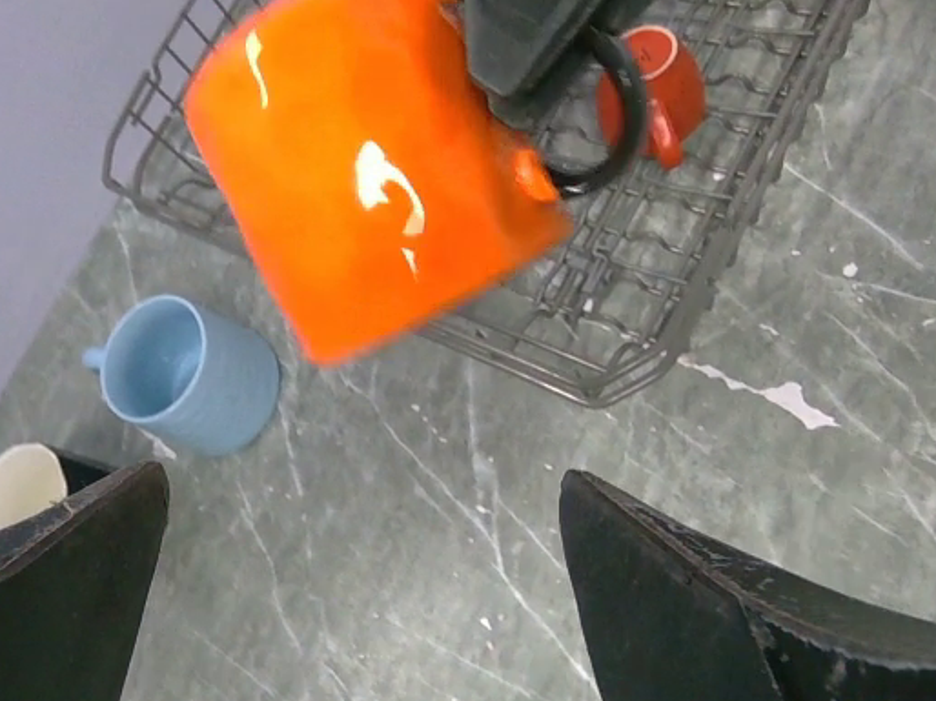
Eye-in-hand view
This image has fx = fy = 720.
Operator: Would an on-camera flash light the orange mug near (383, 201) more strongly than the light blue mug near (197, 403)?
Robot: Yes.
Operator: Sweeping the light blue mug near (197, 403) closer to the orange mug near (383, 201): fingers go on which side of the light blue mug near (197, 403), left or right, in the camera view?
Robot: Left.
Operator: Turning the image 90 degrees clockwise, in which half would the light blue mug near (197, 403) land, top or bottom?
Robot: Top.
